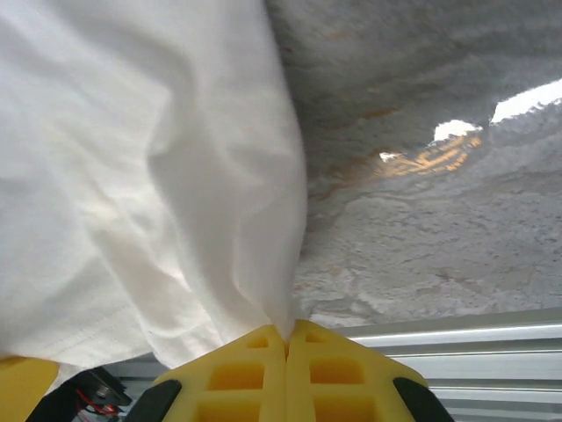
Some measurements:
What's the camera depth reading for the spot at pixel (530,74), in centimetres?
9.3 cm
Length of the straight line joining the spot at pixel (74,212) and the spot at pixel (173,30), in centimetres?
10.8 cm
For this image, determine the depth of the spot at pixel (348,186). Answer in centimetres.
13.3 cm
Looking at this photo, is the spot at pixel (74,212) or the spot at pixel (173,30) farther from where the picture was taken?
the spot at pixel (74,212)
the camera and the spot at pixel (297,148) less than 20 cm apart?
yes
